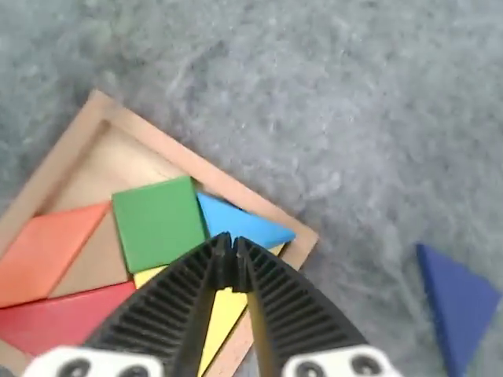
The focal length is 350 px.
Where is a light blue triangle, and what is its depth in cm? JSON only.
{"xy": [247, 222], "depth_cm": 16.0}
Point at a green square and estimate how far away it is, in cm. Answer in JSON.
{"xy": [158, 222], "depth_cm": 15.7}
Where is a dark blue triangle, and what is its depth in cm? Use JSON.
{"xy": [456, 301], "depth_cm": 17.0}
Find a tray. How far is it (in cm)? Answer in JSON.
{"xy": [200, 166], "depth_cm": 16.4}
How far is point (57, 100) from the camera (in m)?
0.17
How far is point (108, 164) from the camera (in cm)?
16.4
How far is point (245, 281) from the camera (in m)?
0.11
